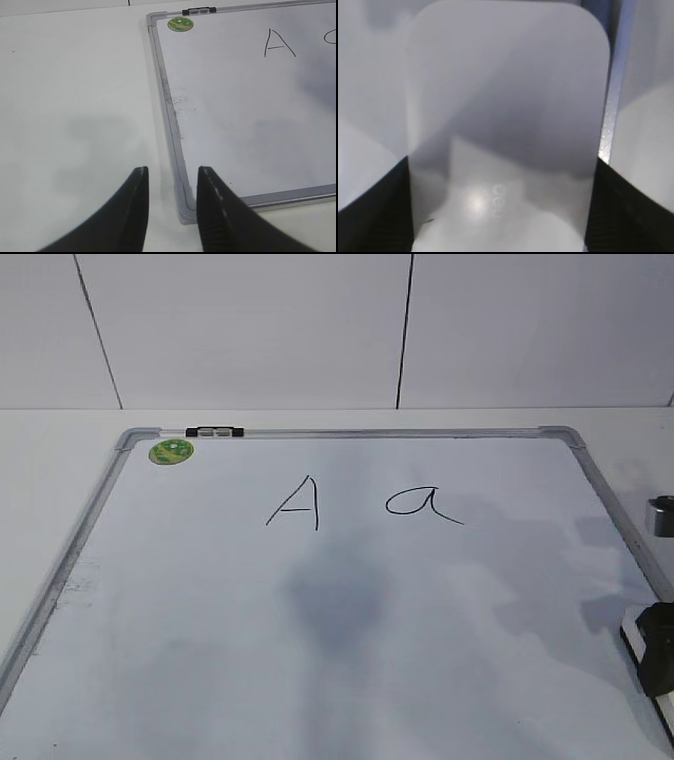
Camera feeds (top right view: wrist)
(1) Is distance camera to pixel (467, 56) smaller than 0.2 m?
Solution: yes
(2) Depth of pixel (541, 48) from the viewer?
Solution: 90 mm or so.
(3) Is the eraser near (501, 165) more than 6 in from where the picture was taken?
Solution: no
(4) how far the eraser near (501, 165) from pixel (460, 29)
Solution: Best guess: 44 mm.
